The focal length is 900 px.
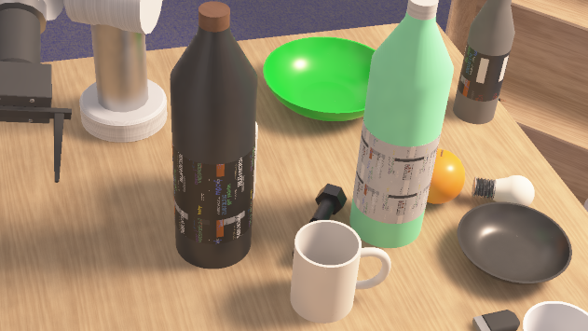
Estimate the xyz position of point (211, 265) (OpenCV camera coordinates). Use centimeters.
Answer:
(-9.3, 11.3, 102.2)

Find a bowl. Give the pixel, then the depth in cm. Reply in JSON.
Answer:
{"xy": [514, 243], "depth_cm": 108.0}

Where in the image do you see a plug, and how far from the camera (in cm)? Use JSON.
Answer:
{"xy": [496, 323], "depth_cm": 97.1}

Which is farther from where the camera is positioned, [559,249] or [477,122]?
[477,122]

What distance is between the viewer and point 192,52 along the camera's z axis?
875 mm

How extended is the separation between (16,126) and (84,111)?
3.84 inches

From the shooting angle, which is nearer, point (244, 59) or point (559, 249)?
point (244, 59)

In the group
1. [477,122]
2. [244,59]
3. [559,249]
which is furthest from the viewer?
[477,122]

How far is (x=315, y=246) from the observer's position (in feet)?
3.251

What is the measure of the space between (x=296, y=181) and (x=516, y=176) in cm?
27.7

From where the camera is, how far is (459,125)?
126.4 cm

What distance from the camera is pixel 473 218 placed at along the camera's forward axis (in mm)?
1086

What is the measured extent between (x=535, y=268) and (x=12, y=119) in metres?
0.616

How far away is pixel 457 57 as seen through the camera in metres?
1.400

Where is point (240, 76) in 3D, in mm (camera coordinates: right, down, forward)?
(-52, -87, 884)

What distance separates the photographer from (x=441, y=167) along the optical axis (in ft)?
3.584

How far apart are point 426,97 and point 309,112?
294mm

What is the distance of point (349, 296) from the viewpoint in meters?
0.966

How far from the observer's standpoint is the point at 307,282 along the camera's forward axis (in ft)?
3.085

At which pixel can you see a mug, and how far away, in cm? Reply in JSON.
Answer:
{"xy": [325, 282], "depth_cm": 93.2}
